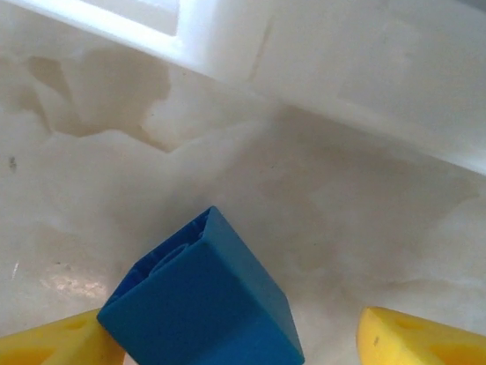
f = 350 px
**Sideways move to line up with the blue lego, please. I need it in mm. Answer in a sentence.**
Centering the tool tip on the blue lego calls for a sideways translation of 10 mm left.

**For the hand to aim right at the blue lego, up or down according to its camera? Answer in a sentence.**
Pointing the TCP at the blue lego means moving it in the image up.

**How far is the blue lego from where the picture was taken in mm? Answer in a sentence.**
The distance from the camera to the blue lego is 76 mm.

